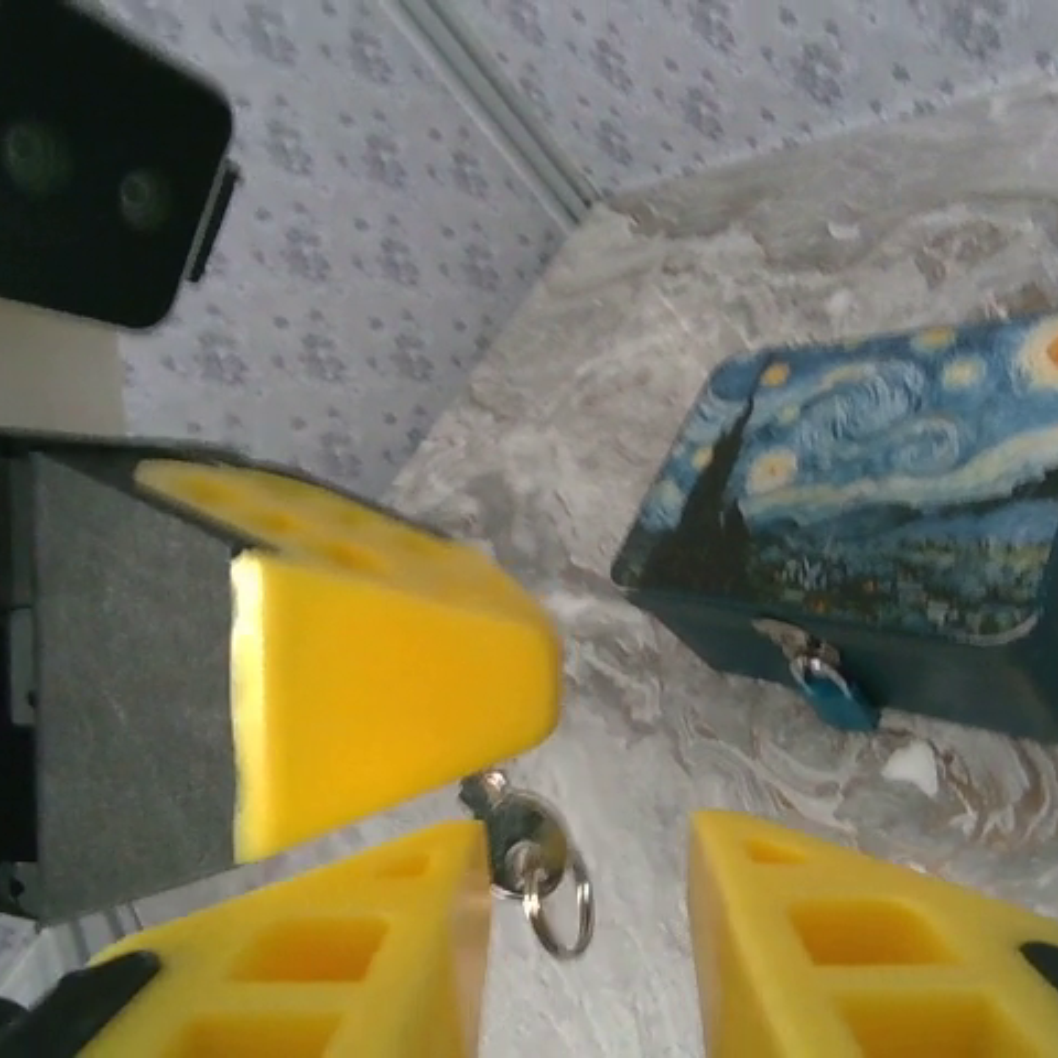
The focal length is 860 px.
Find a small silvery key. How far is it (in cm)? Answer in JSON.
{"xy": [521, 838], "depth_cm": 11.1}
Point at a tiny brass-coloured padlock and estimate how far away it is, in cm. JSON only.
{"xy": [805, 660], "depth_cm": 31.7}
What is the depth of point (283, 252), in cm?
72.5
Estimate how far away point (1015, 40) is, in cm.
51.9
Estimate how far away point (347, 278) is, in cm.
76.3
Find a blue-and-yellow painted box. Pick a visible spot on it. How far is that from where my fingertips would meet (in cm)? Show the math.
Where the fingertips would meet: at (588, 855), depth ≈ 9.3 cm
Blue-and-yellow painted box: at (909, 497), depth ≈ 28.7 cm
Ahead = object depth − fingertip depth = 28.7 − 9.3 = 19.4 cm
Right of the fingertips ≈ 11.0 cm
Down from the fingertips ≈ -4.6 cm
Total distance = √(ahead² + right² + down²) = √(19.4² + 11.0² + (-4.6)²) = 22.8 cm
